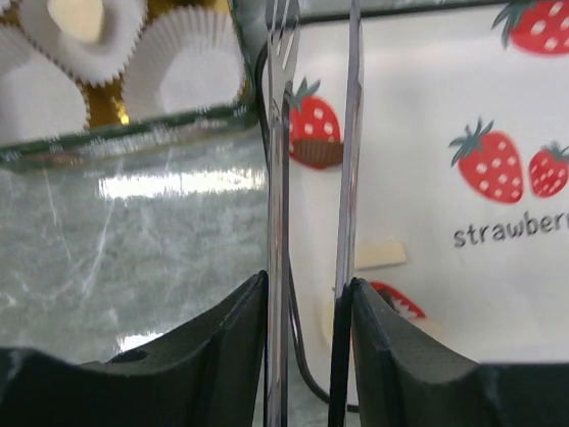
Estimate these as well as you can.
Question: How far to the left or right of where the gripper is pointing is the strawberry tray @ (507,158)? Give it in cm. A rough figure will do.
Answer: For the strawberry tray @ (507,158): 14 centimeters to the right.

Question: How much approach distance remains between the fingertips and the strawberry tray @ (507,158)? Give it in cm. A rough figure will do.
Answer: 15 centimeters from the fingertips.

